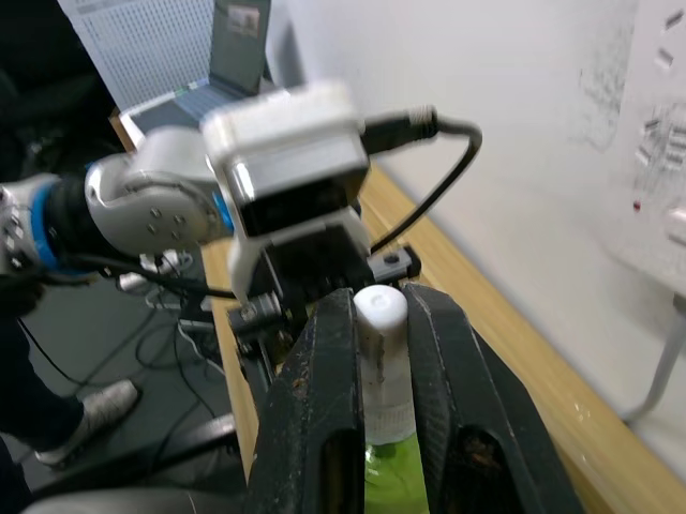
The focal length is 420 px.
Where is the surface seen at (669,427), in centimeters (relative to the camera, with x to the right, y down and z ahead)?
(23.2, 12.3, 29.3)

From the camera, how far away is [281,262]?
0.558 ft

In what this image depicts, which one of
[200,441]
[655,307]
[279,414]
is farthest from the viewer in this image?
[200,441]

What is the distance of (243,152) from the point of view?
0.410 feet

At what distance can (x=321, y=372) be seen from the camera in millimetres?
68

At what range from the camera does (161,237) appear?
0.245 m

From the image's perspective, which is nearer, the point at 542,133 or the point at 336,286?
the point at 336,286

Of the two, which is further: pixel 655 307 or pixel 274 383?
pixel 655 307

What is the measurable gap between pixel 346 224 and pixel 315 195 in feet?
0.143

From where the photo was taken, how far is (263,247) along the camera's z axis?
6.82 inches

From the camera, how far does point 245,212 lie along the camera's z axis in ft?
0.434

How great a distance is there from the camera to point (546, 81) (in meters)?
0.291

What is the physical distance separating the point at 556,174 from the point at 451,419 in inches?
11.88

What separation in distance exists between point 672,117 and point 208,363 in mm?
1216

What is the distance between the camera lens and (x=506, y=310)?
16.76 inches

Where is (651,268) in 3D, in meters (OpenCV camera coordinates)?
(0.162, 0.007, 0.217)

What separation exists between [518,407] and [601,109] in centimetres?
26.0

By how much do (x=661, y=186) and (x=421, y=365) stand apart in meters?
0.194

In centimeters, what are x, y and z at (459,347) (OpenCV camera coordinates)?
(2.0, 1.6, 7.2)

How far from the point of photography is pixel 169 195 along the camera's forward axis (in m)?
0.226

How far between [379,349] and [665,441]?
0.328 metres

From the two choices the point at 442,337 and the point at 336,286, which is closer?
the point at 442,337

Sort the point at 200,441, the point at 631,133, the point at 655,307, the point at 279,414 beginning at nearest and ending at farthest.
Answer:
the point at 279,414, the point at 631,133, the point at 655,307, the point at 200,441
